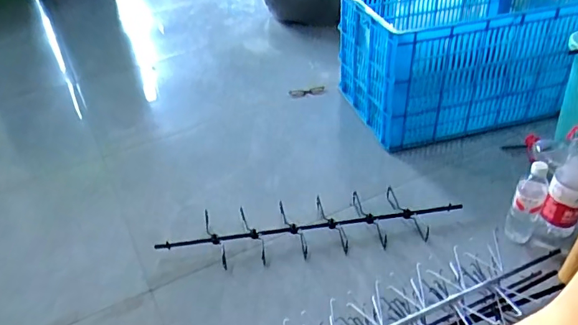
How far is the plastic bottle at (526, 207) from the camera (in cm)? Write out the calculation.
Opposite edges: (542, 161), (512, 241)
Real size: about 18.5 cm
Size in the image = sqrt((542 - 512)^2 + (241 - 161)^2) = 85 px
Focal length: about 470 px
Distance from the camera = focal length * real size / size in the image = 470 * 18.5 / 85 = 102.3 cm
